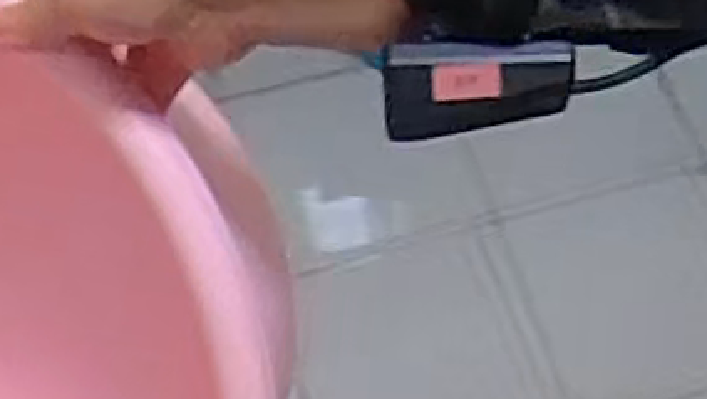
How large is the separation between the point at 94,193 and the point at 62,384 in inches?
5.49

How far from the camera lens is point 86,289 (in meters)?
0.840

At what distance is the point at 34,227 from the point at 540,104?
46.8cm

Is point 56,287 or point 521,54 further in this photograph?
point 56,287

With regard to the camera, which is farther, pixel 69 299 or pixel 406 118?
pixel 69 299

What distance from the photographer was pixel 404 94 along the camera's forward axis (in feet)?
1.450

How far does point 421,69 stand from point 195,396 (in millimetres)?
493

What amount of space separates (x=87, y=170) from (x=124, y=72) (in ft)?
0.980

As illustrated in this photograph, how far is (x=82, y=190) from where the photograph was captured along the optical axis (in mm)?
813

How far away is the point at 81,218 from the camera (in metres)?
0.823

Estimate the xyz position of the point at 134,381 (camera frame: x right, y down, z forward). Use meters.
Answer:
(-0.153, 0.128, 0.861)

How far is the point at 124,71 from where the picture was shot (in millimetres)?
521

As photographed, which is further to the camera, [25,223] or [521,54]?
[25,223]

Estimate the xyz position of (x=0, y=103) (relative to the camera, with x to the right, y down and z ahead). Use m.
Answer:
(-0.219, -0.060, 0.771)

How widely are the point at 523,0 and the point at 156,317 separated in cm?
49.9

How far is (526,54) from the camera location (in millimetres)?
435

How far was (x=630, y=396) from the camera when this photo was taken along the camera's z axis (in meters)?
1.497

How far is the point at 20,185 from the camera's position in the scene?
2.638 ft

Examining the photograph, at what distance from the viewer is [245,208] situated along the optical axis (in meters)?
0.620

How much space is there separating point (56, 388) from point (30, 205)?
13.2 cm

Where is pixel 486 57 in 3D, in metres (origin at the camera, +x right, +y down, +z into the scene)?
(0.048, -0.051, 0.436)
